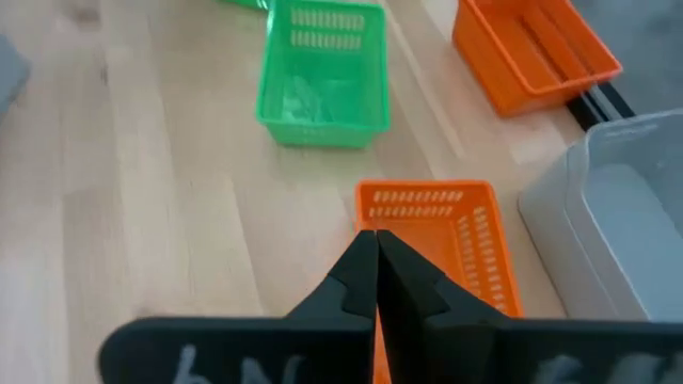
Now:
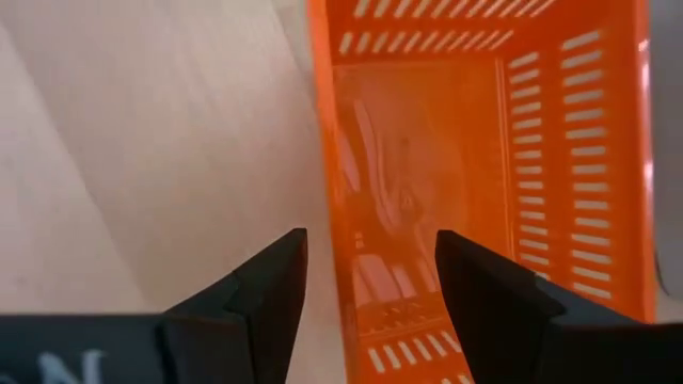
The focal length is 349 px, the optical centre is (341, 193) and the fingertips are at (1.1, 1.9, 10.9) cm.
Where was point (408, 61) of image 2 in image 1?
[404, 219]
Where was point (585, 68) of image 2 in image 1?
[483, 221]
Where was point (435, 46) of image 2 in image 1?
[416, 213]
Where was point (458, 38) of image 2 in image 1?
[425, 210]
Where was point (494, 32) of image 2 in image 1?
[442, 207]
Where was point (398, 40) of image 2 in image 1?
[396, 210]
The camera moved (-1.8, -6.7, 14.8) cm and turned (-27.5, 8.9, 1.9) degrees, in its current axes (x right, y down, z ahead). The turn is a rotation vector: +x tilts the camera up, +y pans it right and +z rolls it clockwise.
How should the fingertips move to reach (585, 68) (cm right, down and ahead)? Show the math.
Match in image 1: (483, 221)
Lens distortion: small
Without the rotation = (483, 221) rotated by (27.5, -8.9, -1.9) degrees = (429, 44)
Shift in x = 429 − 585 = -156 px
Pixels from centre = 429 − 341 = 88 px
Depth = (focal length × move right − pixels from centre × move ahead) ÷ shift = (349 × (-1.8) − 88 × 14.8) ÷ (-156) = (-628.2 − 1302.4) ÷ (-156) = -1930.6 ÷ (-156) = 12.4 cm
Right of the camera = (x − centre x) × depth ÷ focal length = (585 − 341) × 12.4 ÷ 349 = 8.7 cm
Down from the camera = (y − centre y) × depth ÷ focal length = (68 − 193) × 12.4 ÷ 349 = -4.4 cm
From the fingertips = (right, down, depth) − fingertips = (8.7, -4.4, 12.4) − (1.1, 1.9, 10.9) = (7.6, -6.3, 1.5) cm
Between the fingers? no
